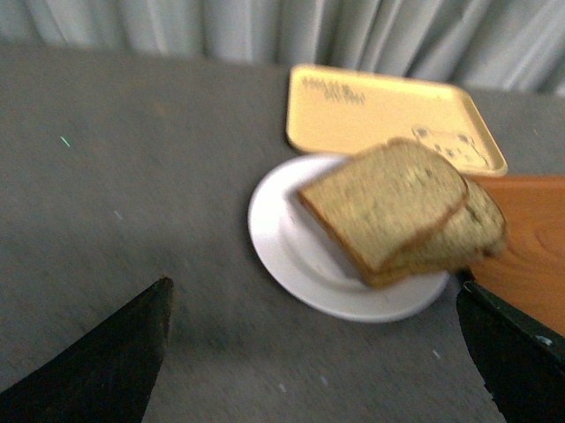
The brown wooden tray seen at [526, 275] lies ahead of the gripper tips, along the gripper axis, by 20 cm.
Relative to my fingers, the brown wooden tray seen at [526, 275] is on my right.
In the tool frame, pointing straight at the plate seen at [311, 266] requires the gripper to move down.
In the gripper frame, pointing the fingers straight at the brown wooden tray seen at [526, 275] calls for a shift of 24 cm right and 16 cm down.
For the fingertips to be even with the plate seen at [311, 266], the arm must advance 19 cm.
